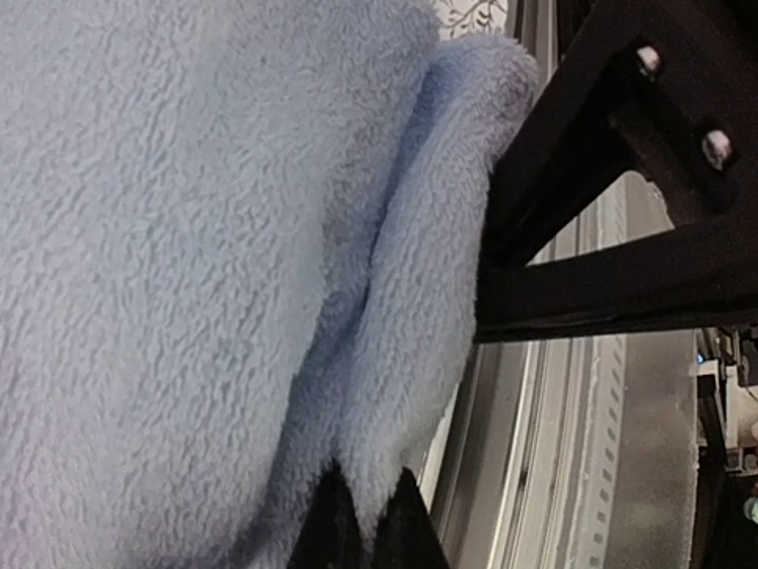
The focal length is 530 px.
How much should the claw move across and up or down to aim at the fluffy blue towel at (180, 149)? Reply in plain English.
Lining the jaws up with the fluffy blue towel requires a translation of 2.9cm to the left and 6.3cm up.

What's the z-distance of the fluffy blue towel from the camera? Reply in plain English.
From the look of it, the fluffy blue towel is 7.9cm from the camera.

